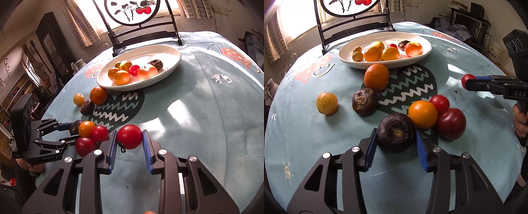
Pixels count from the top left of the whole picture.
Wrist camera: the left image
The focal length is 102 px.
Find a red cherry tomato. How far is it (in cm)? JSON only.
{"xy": [130, 136], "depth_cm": 10.8}
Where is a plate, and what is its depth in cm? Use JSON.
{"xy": [160, 76], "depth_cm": 18.1}
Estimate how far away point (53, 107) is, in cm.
38.2
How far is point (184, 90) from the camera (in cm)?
17.3
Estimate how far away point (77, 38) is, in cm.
93.7
